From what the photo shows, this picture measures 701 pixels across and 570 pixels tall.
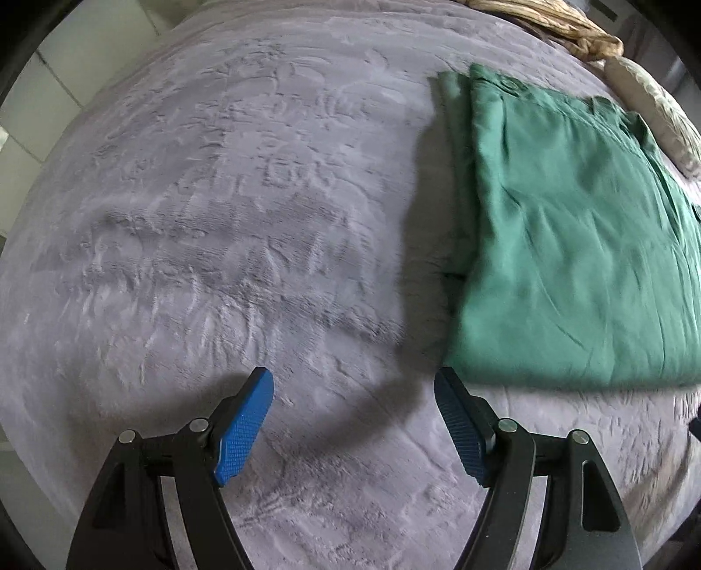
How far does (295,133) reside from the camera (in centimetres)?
16.8

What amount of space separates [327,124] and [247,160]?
0.209ft

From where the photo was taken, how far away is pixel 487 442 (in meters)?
0.064

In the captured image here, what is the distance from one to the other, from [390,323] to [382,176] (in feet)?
0.299

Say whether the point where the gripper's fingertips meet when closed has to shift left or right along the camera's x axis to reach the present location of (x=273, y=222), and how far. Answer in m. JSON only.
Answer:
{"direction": "left", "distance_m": 0.046}

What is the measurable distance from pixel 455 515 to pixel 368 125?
26.1 centimetres

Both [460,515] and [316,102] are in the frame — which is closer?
[460,515]

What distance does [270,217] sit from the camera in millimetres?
153

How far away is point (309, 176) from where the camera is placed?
0.158 m

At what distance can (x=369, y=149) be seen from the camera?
162 millimetres

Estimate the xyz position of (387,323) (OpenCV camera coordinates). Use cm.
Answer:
(1.9, 1.2, 13.8)

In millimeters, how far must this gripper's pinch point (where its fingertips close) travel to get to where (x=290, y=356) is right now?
32

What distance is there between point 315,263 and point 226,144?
0.130 meters

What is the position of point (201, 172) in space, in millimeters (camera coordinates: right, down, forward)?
(-112, -94, 164)

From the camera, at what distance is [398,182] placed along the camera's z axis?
0.512 feet

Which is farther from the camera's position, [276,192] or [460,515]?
[276,192]

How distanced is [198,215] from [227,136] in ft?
0.250

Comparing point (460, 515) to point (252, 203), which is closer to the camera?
point (460, 515)

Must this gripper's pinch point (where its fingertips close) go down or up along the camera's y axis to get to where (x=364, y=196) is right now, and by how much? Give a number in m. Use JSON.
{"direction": "up", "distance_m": 0.097}

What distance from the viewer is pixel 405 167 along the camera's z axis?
0.158 metres

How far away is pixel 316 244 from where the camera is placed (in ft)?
0.487

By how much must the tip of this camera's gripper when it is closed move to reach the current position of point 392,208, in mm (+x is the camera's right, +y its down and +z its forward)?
(24, -88, 21)

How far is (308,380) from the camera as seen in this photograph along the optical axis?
5.23 inches

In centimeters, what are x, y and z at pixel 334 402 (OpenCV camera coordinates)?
(-0.9, 5.2, 13.0)

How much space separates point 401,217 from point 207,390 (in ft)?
0.488
